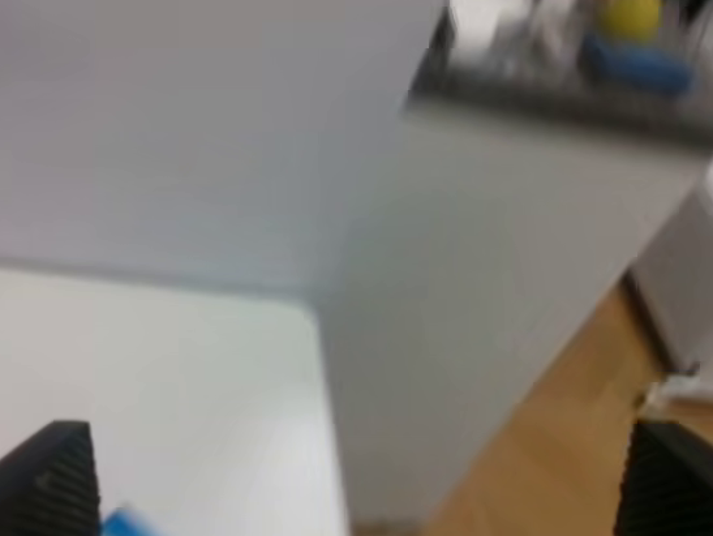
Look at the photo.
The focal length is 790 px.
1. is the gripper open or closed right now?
it looks open
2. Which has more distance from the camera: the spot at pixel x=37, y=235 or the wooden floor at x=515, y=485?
I'd go with the wooden floor at x=515, y=485.
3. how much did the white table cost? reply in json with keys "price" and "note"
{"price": null, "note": "can't tell the price from a photo"}
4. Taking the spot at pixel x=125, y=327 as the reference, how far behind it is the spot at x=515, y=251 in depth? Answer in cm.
12.3 cm farther.
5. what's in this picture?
a blurry indoor view of a white tabletop next to a plain pale wall or panel, with a cluttered dark-edged surface at the top right, a brown wood-look floor below it, and dark gripper tips in the bottom corners.
